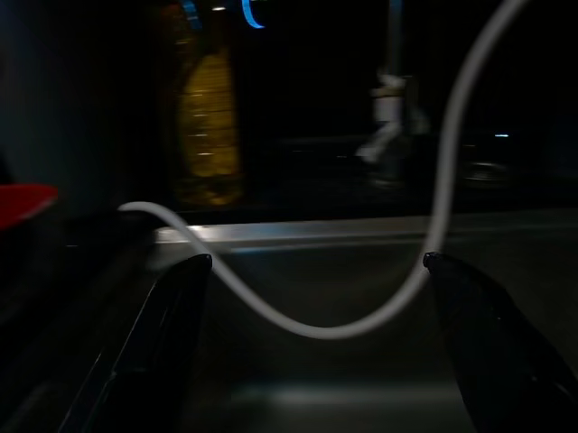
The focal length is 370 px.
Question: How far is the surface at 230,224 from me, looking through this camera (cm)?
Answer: about 39.7 centimetres

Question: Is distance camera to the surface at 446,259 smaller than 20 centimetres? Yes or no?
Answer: yes

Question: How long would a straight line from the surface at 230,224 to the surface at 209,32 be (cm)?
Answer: about 19.8 centimetres

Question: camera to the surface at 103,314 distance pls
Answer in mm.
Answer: about 285 millimetres

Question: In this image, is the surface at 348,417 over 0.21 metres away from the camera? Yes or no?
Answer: yes

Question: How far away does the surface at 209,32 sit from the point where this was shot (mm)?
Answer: about 367 millimetres

